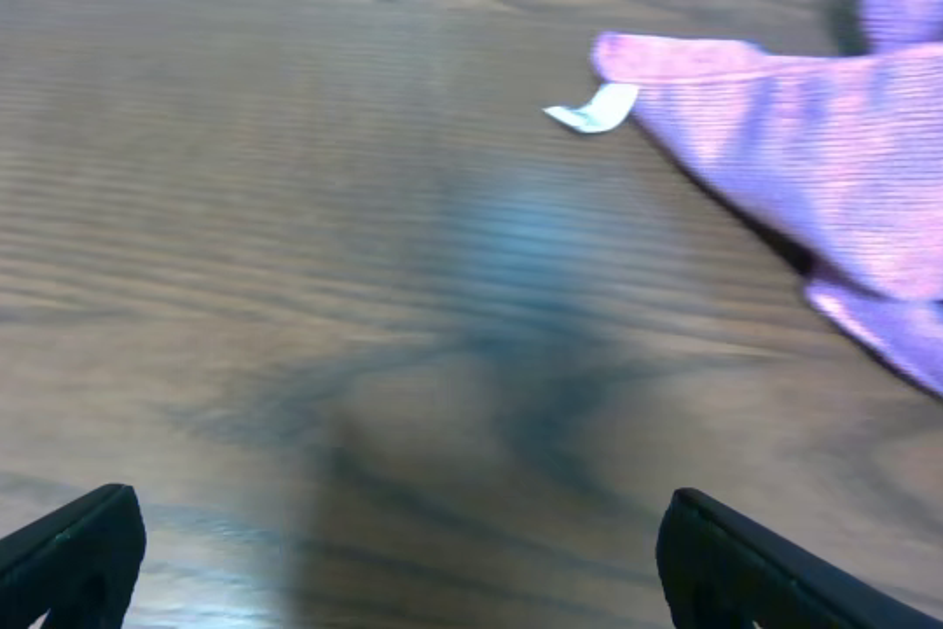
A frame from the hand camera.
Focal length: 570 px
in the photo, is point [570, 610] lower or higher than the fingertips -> lower
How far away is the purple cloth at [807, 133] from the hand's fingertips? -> roughly 22 centimeters
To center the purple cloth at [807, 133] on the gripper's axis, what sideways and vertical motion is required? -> 16 centimeters to the right and 4 centimeters up
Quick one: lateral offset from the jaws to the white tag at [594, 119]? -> 9 centimeters to the right
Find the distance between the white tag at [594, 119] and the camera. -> roughly 25 centimeters
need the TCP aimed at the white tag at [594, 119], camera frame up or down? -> up
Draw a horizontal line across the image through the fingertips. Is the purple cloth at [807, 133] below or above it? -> above
